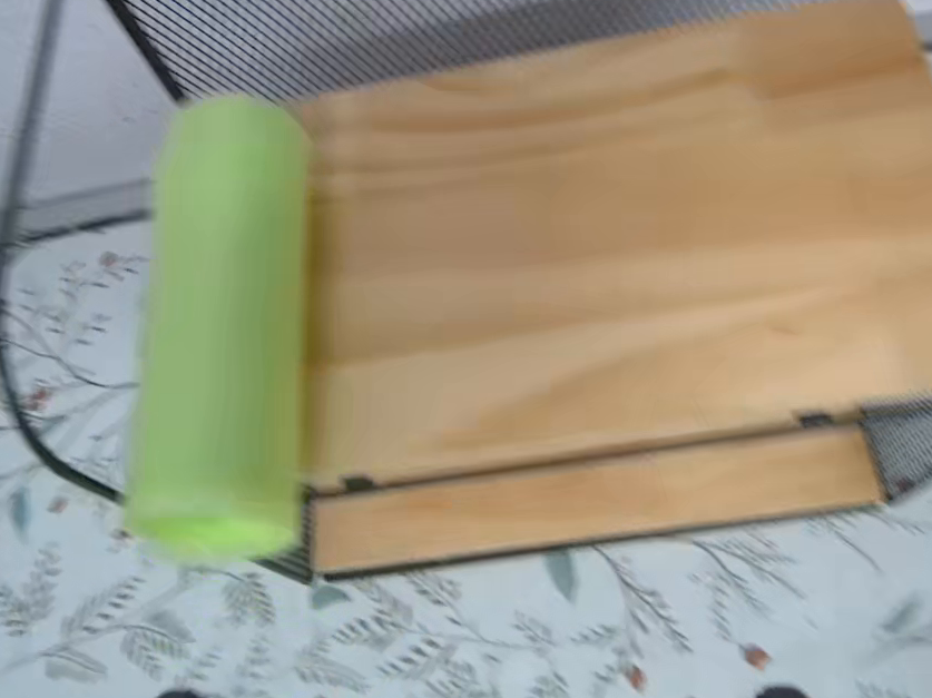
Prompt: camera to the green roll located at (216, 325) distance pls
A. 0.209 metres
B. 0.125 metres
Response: A

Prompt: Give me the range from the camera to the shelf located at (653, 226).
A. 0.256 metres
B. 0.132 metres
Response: A

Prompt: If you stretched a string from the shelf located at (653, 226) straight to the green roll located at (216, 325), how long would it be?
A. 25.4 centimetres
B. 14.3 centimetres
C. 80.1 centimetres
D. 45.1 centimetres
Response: B

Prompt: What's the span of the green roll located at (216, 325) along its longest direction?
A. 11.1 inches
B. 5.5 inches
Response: B

